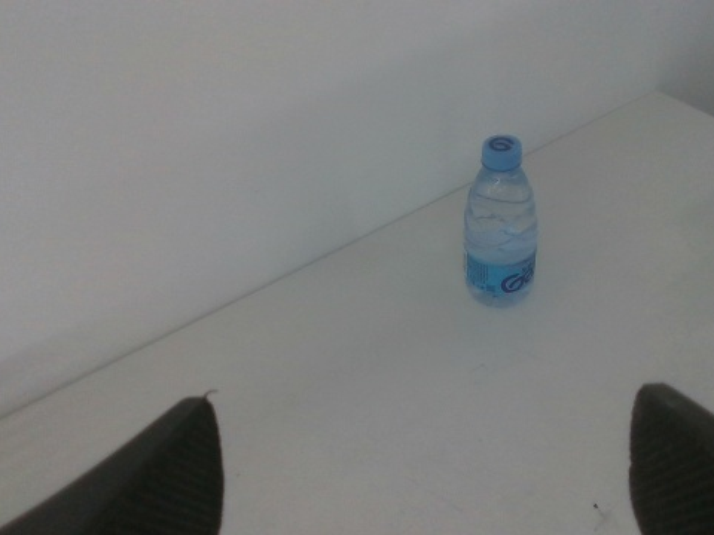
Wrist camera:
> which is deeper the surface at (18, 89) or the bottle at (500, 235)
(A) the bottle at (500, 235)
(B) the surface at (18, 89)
(A) the bottle at (500, 235)
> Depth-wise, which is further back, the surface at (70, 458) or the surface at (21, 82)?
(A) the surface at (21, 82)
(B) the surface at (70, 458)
(B) the surface at (70, 458)
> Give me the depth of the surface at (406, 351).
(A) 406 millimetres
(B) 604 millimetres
(B) 604 millimetres
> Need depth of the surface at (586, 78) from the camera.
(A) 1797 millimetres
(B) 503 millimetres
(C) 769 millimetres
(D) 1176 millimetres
(C) 769 millimetres
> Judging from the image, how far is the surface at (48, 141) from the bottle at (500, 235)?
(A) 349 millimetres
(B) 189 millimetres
(A) 349 millimetres
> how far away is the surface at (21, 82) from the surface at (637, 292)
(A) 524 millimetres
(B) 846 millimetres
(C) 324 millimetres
(A) 524 millimetres
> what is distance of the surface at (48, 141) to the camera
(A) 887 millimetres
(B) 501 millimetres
(B) 501 millimetres
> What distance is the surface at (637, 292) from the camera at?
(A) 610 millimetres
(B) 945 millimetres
(A) 610 millimetres
